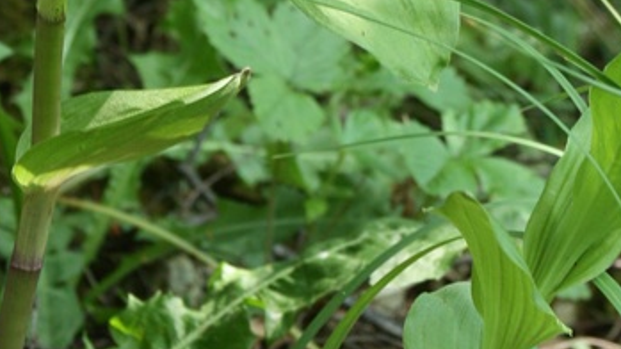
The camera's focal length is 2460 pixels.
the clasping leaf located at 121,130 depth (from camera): 57.4 centimeters
